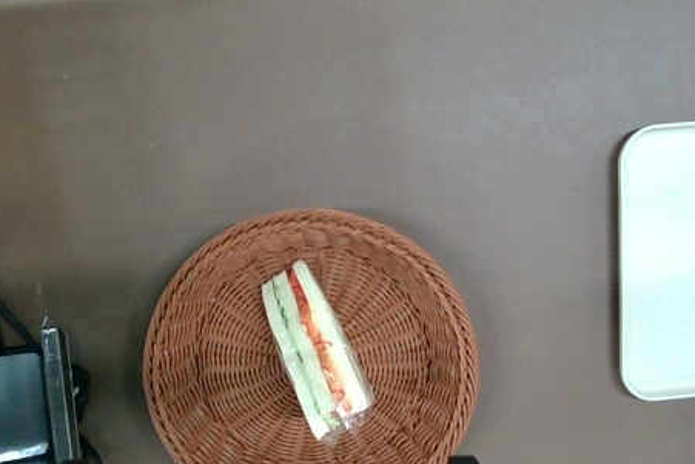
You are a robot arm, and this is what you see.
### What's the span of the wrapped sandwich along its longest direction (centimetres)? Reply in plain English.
14.7cm, roughly.

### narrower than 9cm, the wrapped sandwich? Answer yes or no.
Yes

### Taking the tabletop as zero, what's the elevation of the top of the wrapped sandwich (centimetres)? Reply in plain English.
Its top is 12.9cm up.

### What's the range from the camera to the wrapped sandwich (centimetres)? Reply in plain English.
Maybe 46.2cm.

